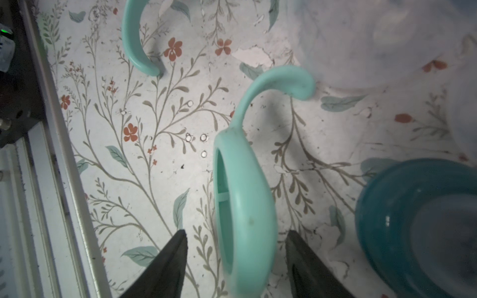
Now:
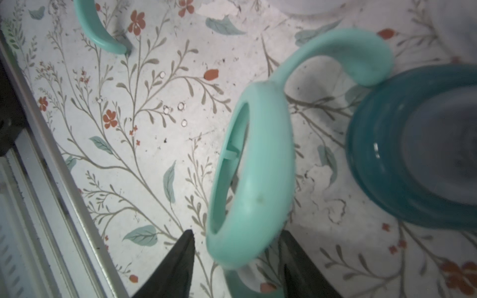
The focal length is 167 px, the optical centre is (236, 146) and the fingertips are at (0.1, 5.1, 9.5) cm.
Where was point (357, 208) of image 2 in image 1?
[359, 274]
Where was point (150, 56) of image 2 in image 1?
[181, 84]
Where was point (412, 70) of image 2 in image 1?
[425, 159]
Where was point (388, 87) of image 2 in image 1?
[404, 169]
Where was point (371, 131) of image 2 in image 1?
[384, 205]
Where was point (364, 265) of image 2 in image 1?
out of view
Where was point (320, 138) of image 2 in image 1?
[333, 199]
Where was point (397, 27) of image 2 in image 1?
[414, 114]
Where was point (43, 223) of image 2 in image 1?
[40, 220]
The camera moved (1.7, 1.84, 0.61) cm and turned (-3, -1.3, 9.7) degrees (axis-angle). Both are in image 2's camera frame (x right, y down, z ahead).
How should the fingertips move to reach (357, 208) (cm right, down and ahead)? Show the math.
In image 1: (359, 274)
Lens distortion: small, but non-square pixels can throw off triangulation
Depth ≈ 9.0 cm
Right of the camera ≈ 6.5 cm
Down from the camera ≈ 3.1 cm
Offset = (right, down, depth) - fingertips = (6.5, 3.1, 9.0) - (0.1, 5.1, 9.5) = (6.4, -2.0, -0.5) cm
Is that point where the fingertips would close? no
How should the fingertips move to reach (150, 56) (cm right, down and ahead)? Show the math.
In image 1: (181, 84)
Lens distortion: small
Without the rotation = (181, 84) rotated by (3, 1.3, -9.7) degrees = (174, 84)
Shift in y = 84 - 56 = 28 px
Pixels from centre = 84 - 146 = -62 px
Depth = (focal length × move down - pixels from centre × move ahead) / shift = (167 × 1.84 - (-62) × 0.61) / 28 = (307.28 - (-37.82)) / 28 = 345.1 / 28 = 12.3 cm
Right of the camera ≈ -6.4 cm
Down from the camera ≈ -6.1 cm
Offset = (right, down, depth) - fingertips = (-6.4, -6.1, 12.3) - (0.1, 5.1, 9.5) = (-6.5, -11.2, 2.8) cm
Is that point where the fingertips would close? no
